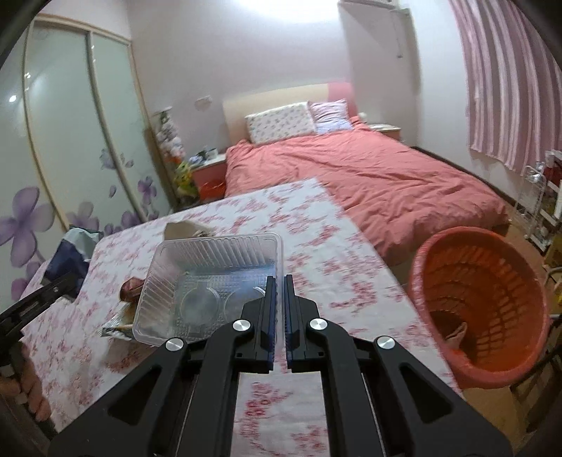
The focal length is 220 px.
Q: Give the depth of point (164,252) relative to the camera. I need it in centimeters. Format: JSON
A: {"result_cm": 14.9}
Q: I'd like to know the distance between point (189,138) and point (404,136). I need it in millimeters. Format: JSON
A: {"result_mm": 2753}
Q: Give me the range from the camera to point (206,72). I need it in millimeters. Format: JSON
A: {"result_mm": 1749}
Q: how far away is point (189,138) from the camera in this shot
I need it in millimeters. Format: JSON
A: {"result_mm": 2090}
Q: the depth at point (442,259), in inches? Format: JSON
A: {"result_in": 11.9}
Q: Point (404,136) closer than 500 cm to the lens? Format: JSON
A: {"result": true}
